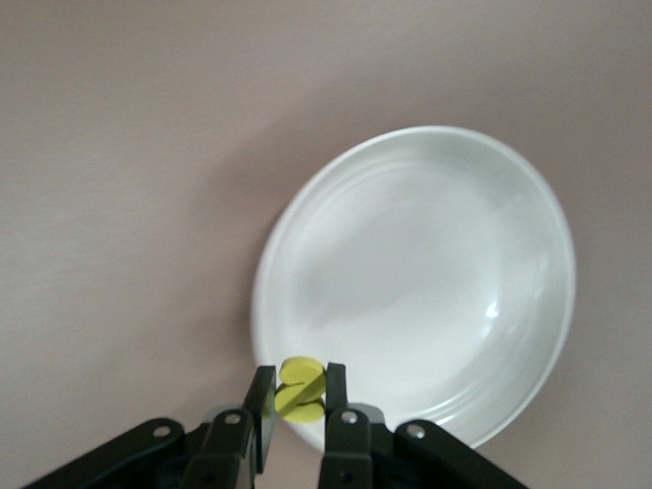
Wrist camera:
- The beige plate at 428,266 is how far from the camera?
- The depth is 240 millimetres.
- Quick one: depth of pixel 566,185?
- 263 millimetres or so.
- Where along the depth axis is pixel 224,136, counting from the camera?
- Maybe 208 millimetres.
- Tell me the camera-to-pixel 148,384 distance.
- Looks like 215 millimetres.
